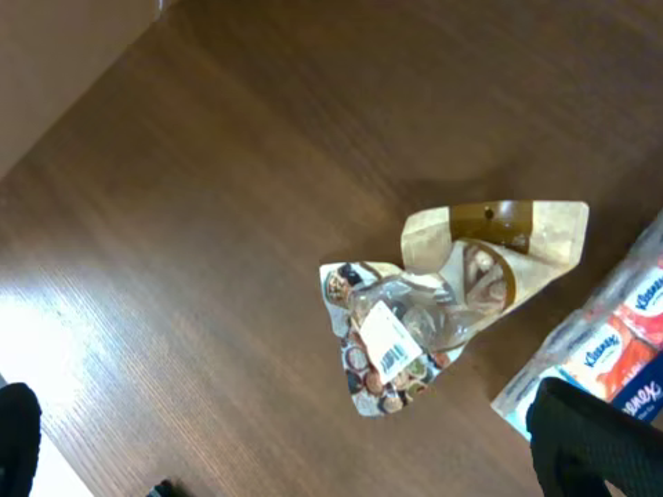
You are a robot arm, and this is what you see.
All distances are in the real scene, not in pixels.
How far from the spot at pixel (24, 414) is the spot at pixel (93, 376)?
38.0 cm

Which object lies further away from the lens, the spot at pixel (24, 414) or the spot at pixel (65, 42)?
The spot at pixel (65, 42)

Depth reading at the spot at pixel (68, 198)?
45.2 cm

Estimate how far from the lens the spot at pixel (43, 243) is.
44.5 cm

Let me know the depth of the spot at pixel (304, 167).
43.5 cm

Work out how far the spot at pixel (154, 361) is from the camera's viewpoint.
41.2 cm

